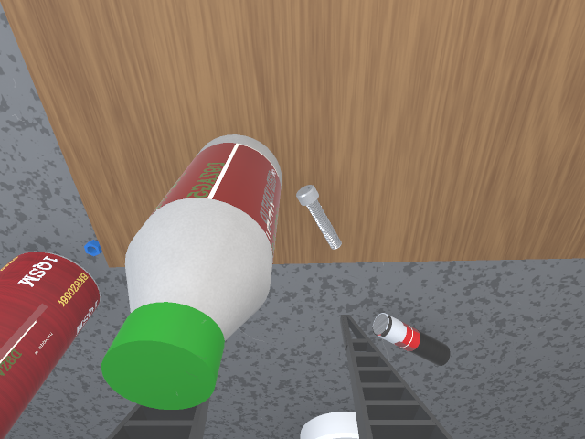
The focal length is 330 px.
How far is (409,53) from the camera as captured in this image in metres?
0.166

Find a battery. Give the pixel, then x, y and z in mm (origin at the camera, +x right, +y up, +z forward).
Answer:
(410, 339), at (90, -92, 254)

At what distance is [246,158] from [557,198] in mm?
192

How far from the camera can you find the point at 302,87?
6.90 inches

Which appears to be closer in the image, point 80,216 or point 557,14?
point 557,14

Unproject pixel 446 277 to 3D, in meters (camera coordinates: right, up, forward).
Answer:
(0.113, -0.043, 0.243)

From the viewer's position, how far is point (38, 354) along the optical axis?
0.631 ft

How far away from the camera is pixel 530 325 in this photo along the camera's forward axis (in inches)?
10.50

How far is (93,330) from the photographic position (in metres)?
0.280

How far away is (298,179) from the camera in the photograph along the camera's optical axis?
0.664 feet

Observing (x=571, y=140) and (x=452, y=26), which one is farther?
(x=571, y=140)

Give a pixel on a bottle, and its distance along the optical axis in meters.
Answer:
[196,274], 0.100 meters

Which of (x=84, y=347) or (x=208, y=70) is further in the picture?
(x=84, y=347)

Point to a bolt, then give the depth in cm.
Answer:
(319, 214), 20.4 cm

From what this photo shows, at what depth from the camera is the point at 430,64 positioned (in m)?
0.168

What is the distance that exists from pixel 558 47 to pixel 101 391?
1.434ft

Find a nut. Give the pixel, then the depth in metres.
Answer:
[92,251], 0.233 metres

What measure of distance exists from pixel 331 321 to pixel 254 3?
22.2 centimetres

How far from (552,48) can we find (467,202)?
8.8cm

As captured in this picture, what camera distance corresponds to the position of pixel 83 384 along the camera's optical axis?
0.319 meters

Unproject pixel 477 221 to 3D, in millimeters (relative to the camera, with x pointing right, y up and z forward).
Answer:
(120, -1, 215)
